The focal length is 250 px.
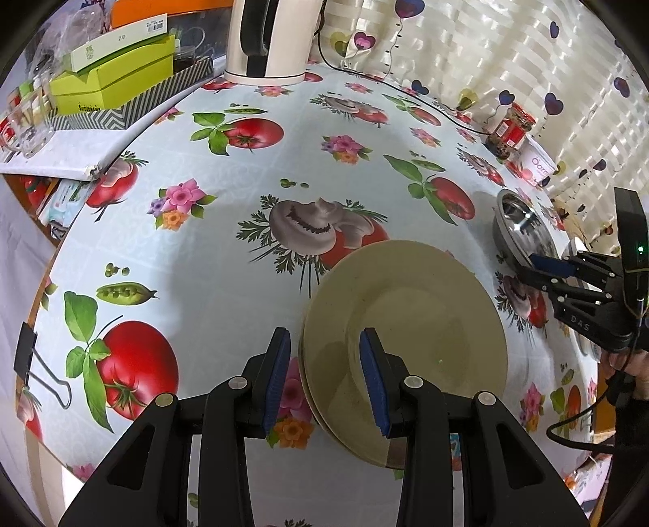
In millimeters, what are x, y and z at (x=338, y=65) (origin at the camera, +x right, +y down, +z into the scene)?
(36, -471, 424)

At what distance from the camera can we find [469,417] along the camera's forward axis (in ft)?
0.203

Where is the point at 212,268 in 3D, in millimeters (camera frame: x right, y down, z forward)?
(-75, -3, 159)

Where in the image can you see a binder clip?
[29,365]

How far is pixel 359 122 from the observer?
294mm

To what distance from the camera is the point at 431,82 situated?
414 mm

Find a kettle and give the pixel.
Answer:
(268, 41)

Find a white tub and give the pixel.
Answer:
(536, 166)

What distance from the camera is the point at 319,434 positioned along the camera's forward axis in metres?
0.127

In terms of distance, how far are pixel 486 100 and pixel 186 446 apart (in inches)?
28.02

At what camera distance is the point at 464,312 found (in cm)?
15.8

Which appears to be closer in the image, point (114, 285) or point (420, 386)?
point (420, 386)

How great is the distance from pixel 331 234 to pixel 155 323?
0.144 meters

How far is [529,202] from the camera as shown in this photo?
13.72 inches

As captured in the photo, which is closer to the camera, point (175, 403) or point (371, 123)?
point (175, 403)

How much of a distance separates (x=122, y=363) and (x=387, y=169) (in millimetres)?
297

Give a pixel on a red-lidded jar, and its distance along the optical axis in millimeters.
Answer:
[511,130], 337 millimeters

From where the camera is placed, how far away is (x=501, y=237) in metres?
0.221

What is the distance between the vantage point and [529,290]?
22.8 centimetres

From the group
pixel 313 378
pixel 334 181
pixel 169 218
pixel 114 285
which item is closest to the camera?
pixel 313 378

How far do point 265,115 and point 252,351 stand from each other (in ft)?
0.880

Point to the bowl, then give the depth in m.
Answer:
[523, 231], 0.251 m
